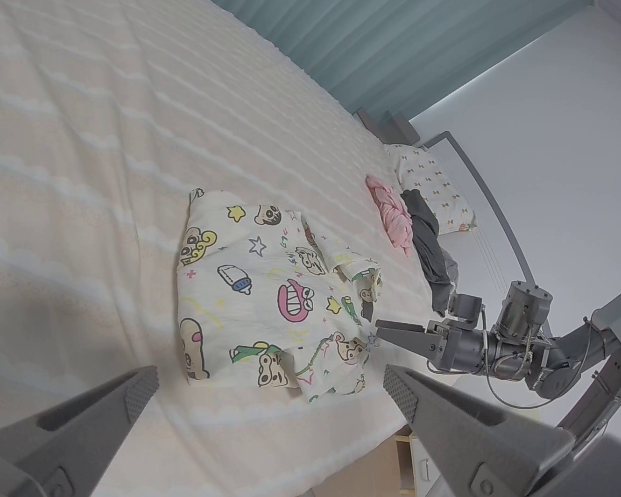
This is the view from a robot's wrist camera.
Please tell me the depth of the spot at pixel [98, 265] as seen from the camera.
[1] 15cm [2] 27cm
[1]
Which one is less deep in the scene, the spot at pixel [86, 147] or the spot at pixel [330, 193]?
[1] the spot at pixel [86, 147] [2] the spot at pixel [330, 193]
[1]
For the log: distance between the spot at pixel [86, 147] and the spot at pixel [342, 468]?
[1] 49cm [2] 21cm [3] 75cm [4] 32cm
[1]
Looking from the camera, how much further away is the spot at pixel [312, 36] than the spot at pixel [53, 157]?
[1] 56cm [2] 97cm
[2]
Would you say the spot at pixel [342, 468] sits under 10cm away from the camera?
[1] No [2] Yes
[1]
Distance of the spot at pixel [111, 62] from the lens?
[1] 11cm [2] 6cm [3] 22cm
[3]
